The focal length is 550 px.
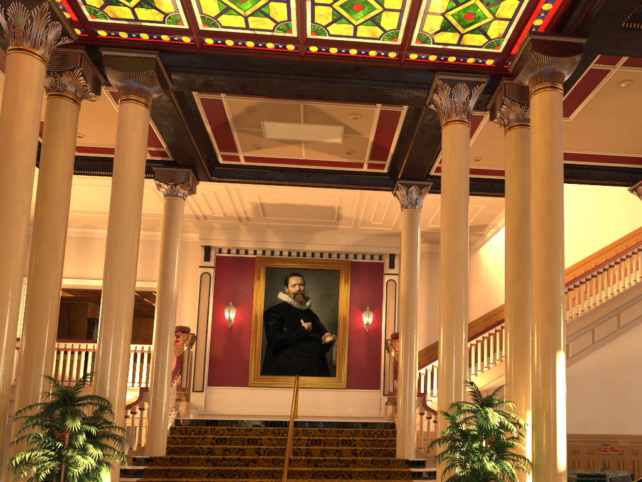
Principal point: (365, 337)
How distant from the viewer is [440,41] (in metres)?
6.52

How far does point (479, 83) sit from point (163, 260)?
5844 millimetres

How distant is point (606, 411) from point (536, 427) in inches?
255

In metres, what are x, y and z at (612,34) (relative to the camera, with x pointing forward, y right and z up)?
(5.94, 2.67, 3.30)

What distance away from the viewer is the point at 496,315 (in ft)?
49.8

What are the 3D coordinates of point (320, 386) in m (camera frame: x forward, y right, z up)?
(14.25, -1.11, -1.25)

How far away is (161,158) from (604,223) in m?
12.2

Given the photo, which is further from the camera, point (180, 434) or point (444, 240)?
point (180, 434)

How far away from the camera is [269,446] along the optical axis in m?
9.62

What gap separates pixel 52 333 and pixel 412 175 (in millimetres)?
6249

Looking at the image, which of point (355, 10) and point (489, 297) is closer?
point (355, 10)

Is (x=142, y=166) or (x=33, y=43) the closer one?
(x=33, y=43)

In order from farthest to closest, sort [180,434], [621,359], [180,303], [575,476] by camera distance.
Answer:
[180,303]
[621,359]
[180,434]
[575,476]

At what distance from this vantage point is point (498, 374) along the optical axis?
11.1 m

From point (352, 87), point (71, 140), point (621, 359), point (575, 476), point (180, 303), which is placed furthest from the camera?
point (180, 303)

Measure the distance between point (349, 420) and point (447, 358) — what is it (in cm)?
499

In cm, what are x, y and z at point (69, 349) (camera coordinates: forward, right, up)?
(1038, -561, -21)

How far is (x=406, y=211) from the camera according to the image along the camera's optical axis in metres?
9.93

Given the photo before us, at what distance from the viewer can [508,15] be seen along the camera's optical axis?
19.9ft

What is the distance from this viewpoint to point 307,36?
6486 millimetres

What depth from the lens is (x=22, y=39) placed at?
5.53 m

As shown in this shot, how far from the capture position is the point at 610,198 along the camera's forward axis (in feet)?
52.2

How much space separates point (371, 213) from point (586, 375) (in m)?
6.02
